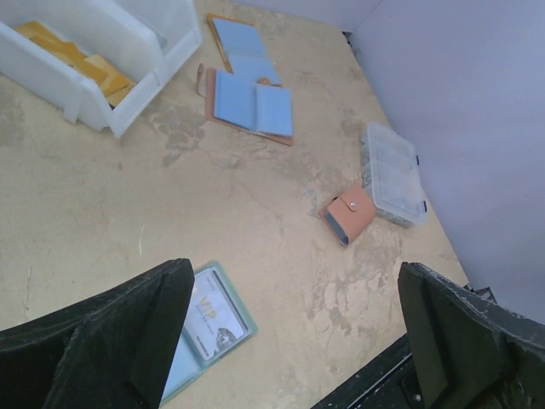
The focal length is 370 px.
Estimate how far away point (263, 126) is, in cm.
61.0
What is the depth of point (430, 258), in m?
0.770
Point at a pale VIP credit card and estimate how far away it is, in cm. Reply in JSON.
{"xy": [214, 325], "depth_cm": 42.4}
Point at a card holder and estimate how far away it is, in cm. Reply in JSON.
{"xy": [349, 212], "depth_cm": 62.8}
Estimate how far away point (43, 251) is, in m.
0.368
